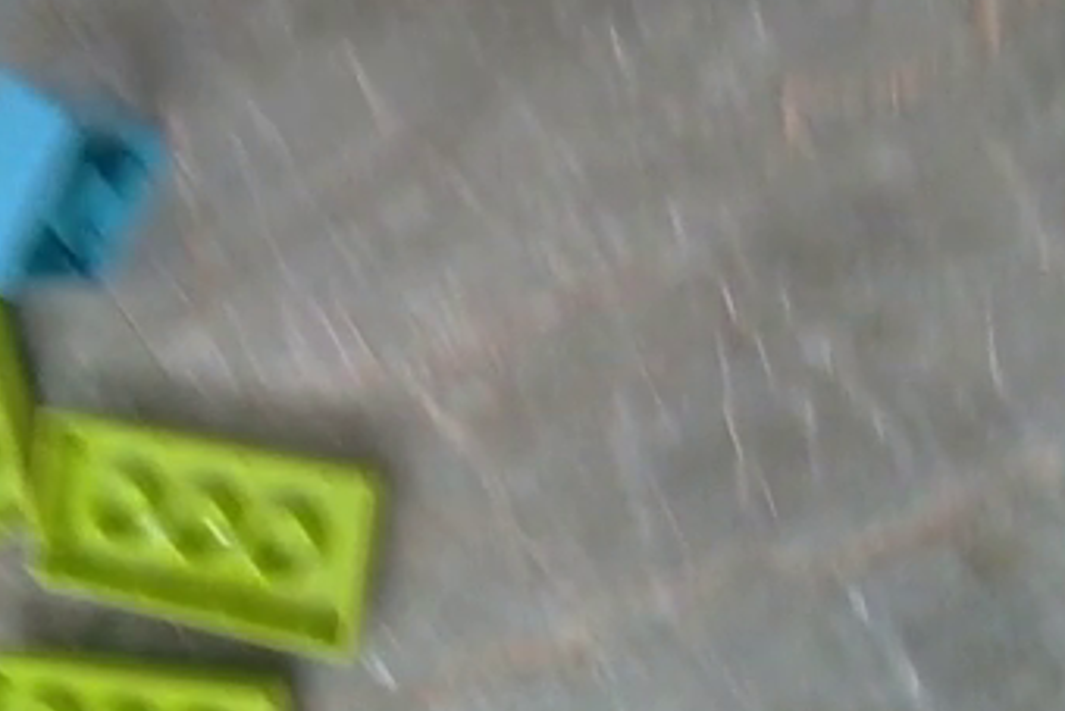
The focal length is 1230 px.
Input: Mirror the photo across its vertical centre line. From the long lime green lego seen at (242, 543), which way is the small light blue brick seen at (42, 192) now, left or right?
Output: right
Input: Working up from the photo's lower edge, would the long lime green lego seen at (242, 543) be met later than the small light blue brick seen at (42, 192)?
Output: no
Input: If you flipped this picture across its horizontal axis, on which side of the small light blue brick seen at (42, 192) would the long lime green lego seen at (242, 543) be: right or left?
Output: right
